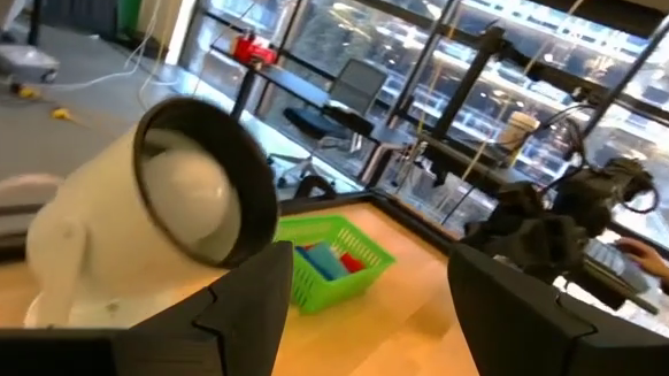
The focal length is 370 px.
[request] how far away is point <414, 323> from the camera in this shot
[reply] 0.481 meters
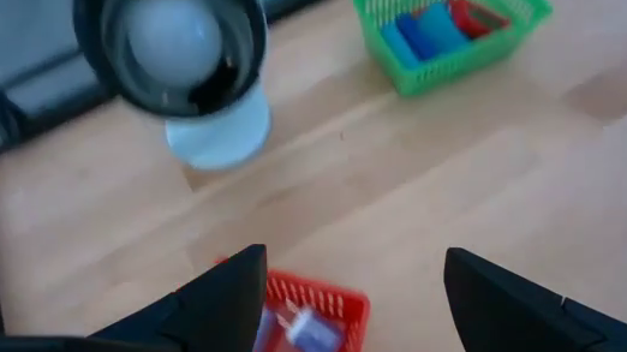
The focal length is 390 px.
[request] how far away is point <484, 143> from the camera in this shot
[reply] 0.360 meters
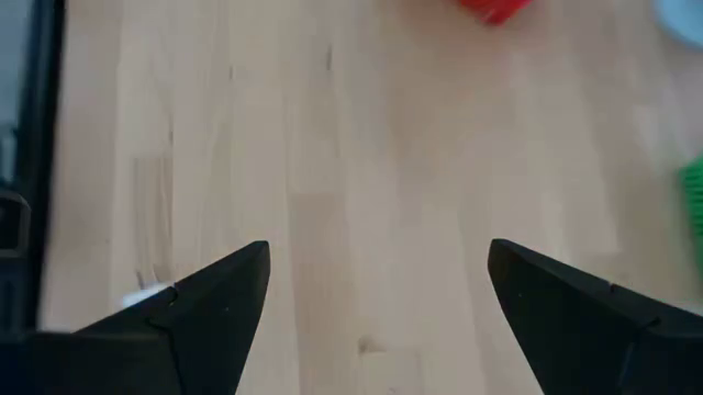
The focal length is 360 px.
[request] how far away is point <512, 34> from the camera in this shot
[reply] 0.348 meters
